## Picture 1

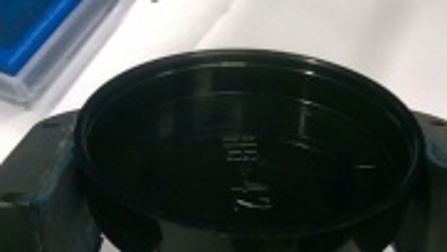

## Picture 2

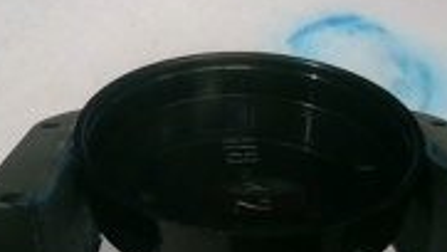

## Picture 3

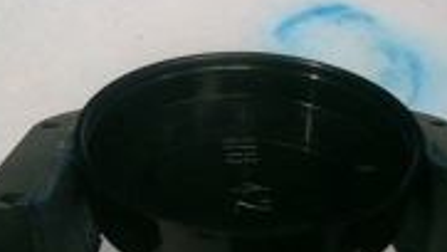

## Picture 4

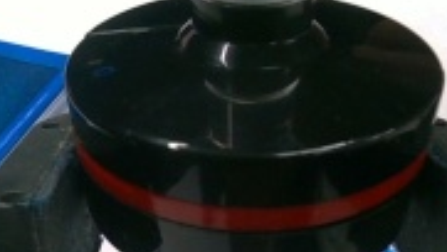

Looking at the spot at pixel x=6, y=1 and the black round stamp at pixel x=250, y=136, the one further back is the spot at pixel x=6, y=1.
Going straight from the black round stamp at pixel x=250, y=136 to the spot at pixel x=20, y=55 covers 21 centimeters.
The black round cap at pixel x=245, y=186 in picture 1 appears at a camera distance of 9 centimeters.
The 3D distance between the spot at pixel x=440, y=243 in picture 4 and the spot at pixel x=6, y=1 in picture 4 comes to 30 centimeters.
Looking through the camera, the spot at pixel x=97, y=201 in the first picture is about 8 centimeters away.
